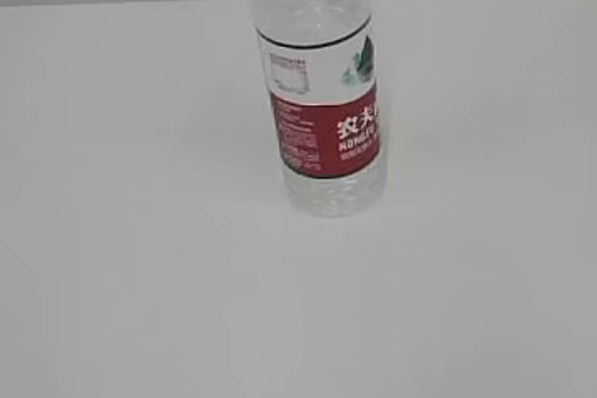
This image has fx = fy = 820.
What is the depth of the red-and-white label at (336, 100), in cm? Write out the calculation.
Physical size ≈ 5.6 cm
Edges: (273, 109), (375, 96)
Size in the image = √((375 - 273)² + (109 - 96)²) = 103 px
Distance = focal length × physical size / size in the image = 820 × 5.6 / 103 = 44.6 cm
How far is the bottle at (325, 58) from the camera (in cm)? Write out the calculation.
Physical size ≈ 5.9 cm
Edges: (262, 64), (376, 54)
Size in the image = √((376 - 262)² + (64 - 54)²) = 114 px
Distance = focal length × physical size / size in the image = 820 × 5.9 / 114 = 42.4 cm
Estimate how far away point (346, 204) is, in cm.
49.7
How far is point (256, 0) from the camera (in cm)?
40.5
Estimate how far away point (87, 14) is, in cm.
66.5
